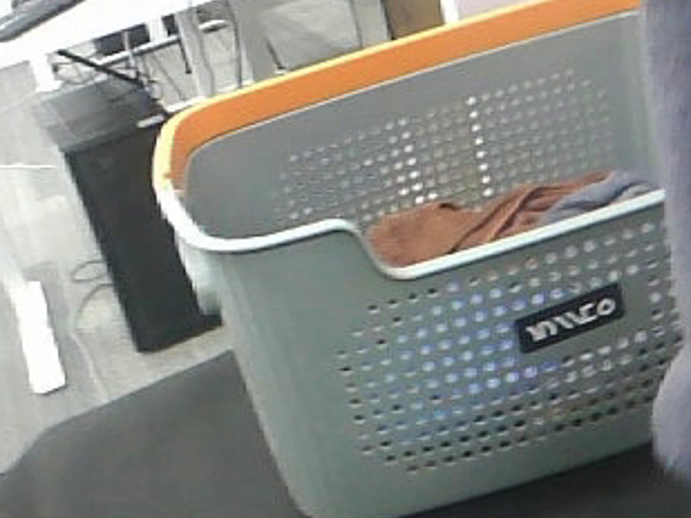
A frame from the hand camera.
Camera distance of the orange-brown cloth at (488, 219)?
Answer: About 79.8 cm.
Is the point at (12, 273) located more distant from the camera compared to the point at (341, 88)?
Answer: Yes.
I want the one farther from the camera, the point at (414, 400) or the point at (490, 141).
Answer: The point at (490, 141).
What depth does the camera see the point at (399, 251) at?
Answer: About 80.1 cm.
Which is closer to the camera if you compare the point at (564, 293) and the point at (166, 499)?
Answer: The point at (564, 293).
